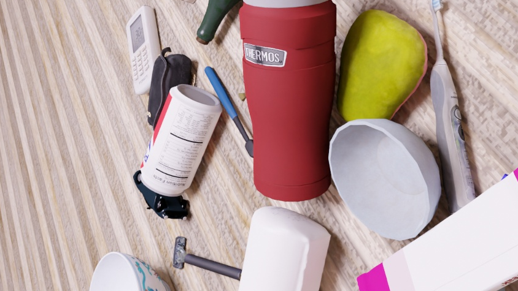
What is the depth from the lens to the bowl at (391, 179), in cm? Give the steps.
Edge pixels: (385, 118), (385, 237)
Real size across the line of sight ≈ 10.0 cm
Size in the image = 237 - 118 = 119 px
Focal length ≈ 560 px
Depth = focal length * real size / size in the image = 560 * 10.0 / 119 = 47.1 cm
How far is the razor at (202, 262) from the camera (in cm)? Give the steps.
Edge pixels: (173, 256), (241, 269)
Real size across the line of sight ≈ 8.6 cm
Size in the image = sqrt((241 - 173)^2 + (269 - 256)^2) = 69 px
Depth = focal length * real size / size in the image = 560 * 8.6 / 69 = 69.8 cm
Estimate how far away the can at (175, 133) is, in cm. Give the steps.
Edge pixels: (201, 88), (156, 193)
Real size across the line of sight ≈ 14.6 cm
Size in the image = sqrt((201 - 156)^2 + (193 - 88)^2) = 114 px
Depth = focal length * real size / size in the image = 560 * 14.6 / 114 = 71.7 cm
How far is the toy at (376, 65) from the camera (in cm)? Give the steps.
Edge pixels: (379, 9), (379, 118)
Real size across the line of sight ≈ 9.8 cm
Size in the image = 118 - 9 = 109 px
Depth = focal length * real size / size in the image = 560 * 9.8 / 109 = 50.3 cm
